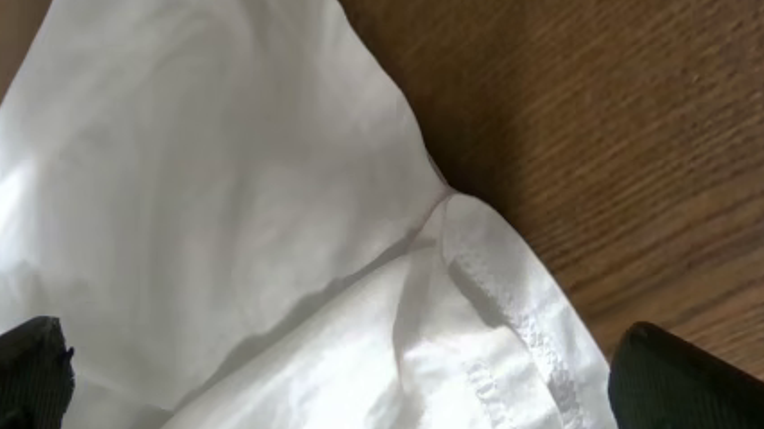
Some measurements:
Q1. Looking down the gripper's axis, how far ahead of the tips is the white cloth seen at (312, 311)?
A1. ~3 in

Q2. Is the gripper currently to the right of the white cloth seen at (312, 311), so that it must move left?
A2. yes

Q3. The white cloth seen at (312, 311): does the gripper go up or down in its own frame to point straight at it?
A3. down

